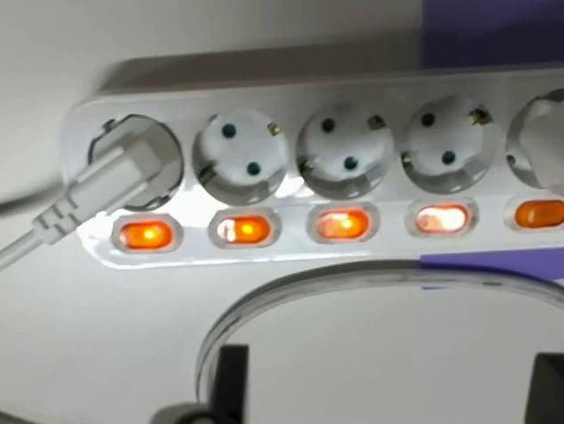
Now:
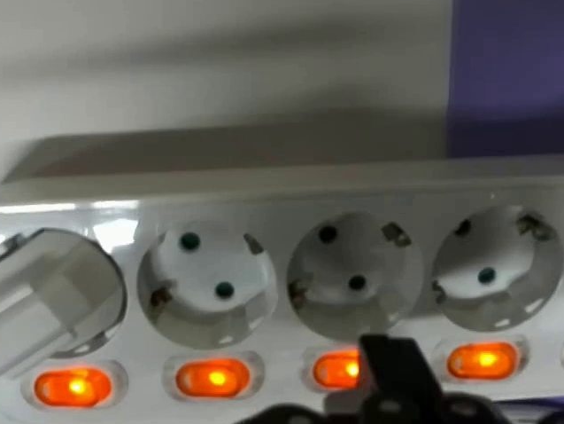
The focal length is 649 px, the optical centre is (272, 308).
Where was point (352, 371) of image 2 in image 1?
[346, 225]
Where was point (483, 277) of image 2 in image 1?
[446, 159]
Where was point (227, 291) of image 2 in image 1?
[255, 169]
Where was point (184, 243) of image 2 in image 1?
[225, 132]
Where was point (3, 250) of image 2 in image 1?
[102, 131]
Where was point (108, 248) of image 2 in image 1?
[172, 129]
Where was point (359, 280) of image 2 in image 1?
[352, 162]
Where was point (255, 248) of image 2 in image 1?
[274, 131]
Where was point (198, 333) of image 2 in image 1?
[235, 196]
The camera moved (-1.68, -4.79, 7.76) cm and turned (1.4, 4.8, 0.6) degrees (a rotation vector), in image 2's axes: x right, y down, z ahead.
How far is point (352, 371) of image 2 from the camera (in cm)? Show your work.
Match in image 1: (346, 225)
Lens distortion: small
Corrected for the turn = (346, 225) rotated by (-1.4, -4.8, -0.6) degrees = (290, 241)
Disparity in y = 241 - 371 = -130 px
Pixels from centre = 241 - 308 = -67 px
Depth = (focal length * move down - pixels from centre * move ahead) / disparity = (649 * (-4.79) - (-67) * 7.76) / (-130) = (-3108.71 - (-519.92)) / (-130) = -2588.79 / (-130) = 19.9 cm
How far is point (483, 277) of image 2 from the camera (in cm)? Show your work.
Match in image 1: (446, 159)
Lens distortion: small
Corrected for the turn = (446, 159) rotated by (-1.4, -4.8, -0.6) degrees = (387, 177)
Disparity in y = 177 - 277 = -100 px
Pixels from centre = 177 - 308 = -131 px
Depth = (focal length * move down - pixels from centre * move ahead) / disparity = (649 * (-4.79) - (-131) * 7.76) / (-100) = (-3108.71 - (-1016.56)) / (-100) = -2092.15 / (-100) = 20.9 cm
